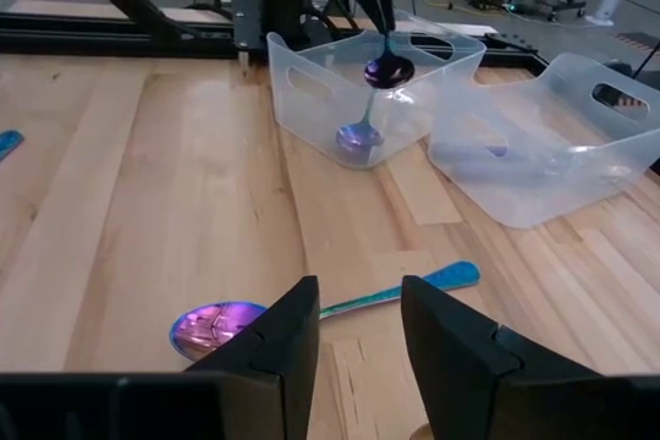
shift to point the fingers at the iridescent spoon @ <210, 324>: 73mm to the left, 69mm down
end effector to the iridescent spoon @ <210, 324> axial: 82mm
